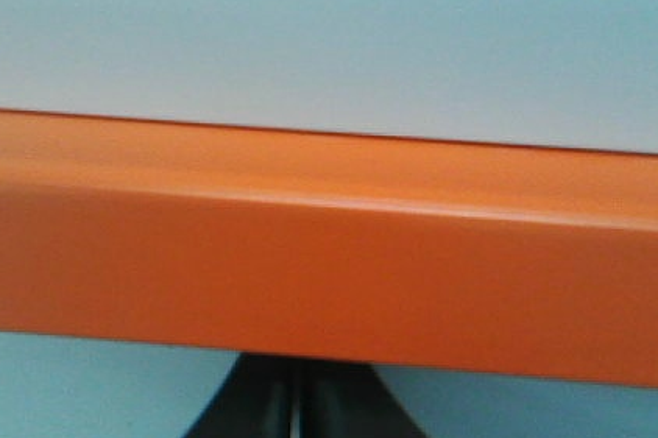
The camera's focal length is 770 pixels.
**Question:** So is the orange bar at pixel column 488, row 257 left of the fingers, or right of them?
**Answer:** Right.

